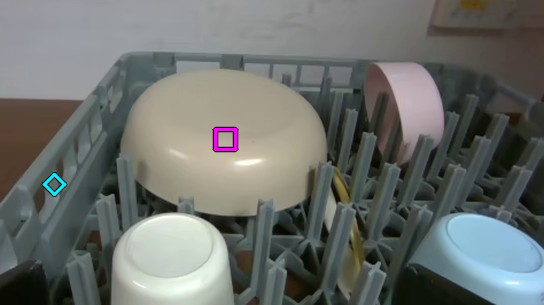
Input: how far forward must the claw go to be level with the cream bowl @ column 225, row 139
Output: 7.9 inches
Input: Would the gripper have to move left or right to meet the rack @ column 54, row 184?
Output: left
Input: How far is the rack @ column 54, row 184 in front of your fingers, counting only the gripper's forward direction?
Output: 6.9 inches
